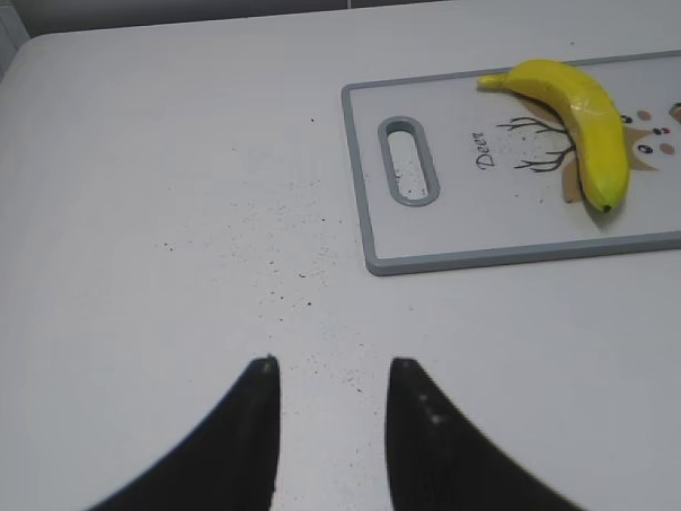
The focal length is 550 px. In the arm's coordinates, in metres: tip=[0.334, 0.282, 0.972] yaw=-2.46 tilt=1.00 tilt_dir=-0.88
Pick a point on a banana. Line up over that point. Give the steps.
Banana: at (586, 111)
Going straight down, the gripper lands: below the picture
Gap right in the picture ≈ 0.204 m
Gap up in the picture ≈ 0.315 m
Picture right, in the arm's axes = (cos(yaw), sin(yaw)) = (cos(-2.46), sin(-2.46)) = (-0.777, -0.630)
Picture up, in the arm's axes = (-sin(yaw), cos(yaw)) = (0.630, -0.777)
Move = gap right · picture right + gap up · picture up = 0.204 · (-0.777, -0.630) + 0.315 · (0.630, -0.777) = (0.040, -0.373) m
New position = tip + move = (0.334, 0.282) + (0.040, -0.373) = (0.374, -0.091) m
Distance to move = √(0.040² + (-0.373)²) = 0.375 m
Lined up before moving (within 0.02 m)? 0.375 ≥ 0.02, so no
